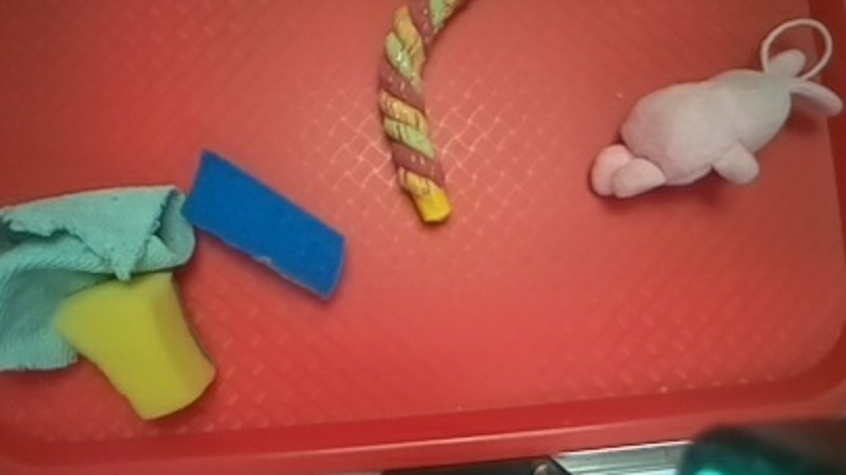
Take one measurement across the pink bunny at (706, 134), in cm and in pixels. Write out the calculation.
Physical size ≈ 11.2 cm
Endpoints: (597, 192), (811, 79)
Size in the image = √((811 - 597)² + (192 - 79)²) = 242 px
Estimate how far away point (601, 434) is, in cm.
29.4
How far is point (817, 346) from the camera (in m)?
0.312
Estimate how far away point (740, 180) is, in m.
0.300
